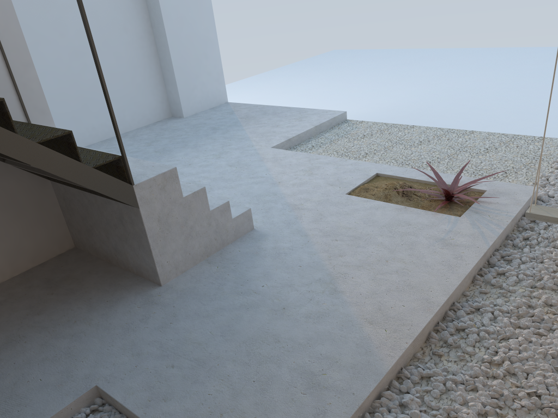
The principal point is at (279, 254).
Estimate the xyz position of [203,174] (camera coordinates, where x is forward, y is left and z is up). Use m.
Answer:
(5.07, 0.79, 0.84)

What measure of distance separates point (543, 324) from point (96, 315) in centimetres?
263

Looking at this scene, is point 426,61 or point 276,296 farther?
point 426,61

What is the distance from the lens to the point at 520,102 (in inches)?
341

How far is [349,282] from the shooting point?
9.94 feet

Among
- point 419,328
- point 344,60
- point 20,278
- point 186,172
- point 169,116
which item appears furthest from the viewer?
point 344,60

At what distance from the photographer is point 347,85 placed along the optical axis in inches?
458

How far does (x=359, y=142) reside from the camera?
5.75 m

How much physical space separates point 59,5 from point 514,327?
6226 mm

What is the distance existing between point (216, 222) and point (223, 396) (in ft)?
4.93

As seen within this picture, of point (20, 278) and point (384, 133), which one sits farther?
point (384, 133)

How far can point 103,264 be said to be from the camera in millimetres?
3613

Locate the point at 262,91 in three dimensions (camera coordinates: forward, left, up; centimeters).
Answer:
(1215, 42, 411)

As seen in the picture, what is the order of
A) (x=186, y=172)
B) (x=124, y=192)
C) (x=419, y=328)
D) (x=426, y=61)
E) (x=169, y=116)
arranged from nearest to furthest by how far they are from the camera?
(x=419, y=328) < (x=124, y=192) < (x=186, y=172) < (x=169, y=116) < (x=426, y=61)

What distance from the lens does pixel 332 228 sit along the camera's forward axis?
369cm

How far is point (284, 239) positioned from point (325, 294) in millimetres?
800

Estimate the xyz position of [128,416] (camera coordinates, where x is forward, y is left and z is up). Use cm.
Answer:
(237, 74, -80)

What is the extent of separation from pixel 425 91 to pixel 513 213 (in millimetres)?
7509

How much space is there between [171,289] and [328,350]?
48.0 inches

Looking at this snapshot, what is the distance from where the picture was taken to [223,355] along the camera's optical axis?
2573 mm

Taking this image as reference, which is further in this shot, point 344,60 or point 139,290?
point 344,60

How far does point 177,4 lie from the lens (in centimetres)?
685

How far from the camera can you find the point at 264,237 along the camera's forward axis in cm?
368
